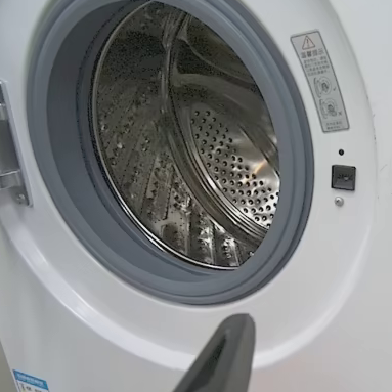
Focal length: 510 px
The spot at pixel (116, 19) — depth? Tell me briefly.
Approximately 562 mm.
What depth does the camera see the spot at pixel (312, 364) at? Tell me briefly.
Roughly 481 mm from the viewpoint.
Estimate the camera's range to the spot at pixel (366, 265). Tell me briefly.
Around 418 mm.
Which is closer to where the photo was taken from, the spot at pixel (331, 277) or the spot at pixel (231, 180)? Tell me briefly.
The spot at pixel (331, 277), it seems.
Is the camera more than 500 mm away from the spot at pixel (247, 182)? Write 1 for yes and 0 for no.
1
